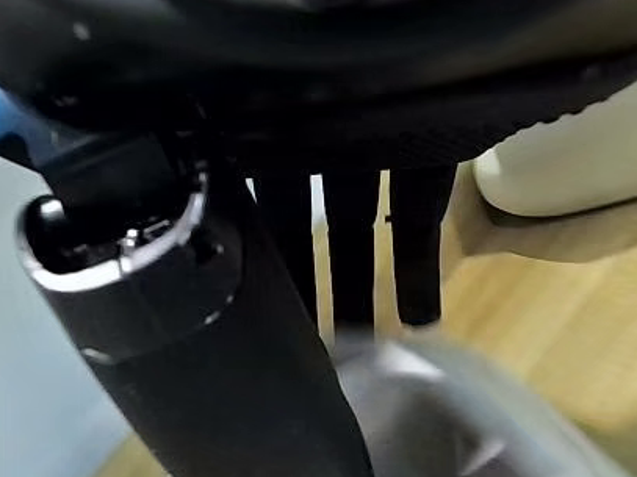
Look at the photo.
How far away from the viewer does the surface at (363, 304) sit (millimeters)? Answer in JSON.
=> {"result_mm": 141}
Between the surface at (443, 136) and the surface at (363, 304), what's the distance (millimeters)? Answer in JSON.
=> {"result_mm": 82}
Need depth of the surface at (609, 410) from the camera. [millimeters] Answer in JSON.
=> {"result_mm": 117}
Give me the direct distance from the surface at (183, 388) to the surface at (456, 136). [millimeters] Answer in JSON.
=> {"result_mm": 50}
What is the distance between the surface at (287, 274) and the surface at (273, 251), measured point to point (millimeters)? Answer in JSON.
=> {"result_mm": 5}
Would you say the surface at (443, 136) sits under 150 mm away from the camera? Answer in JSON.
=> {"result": true}
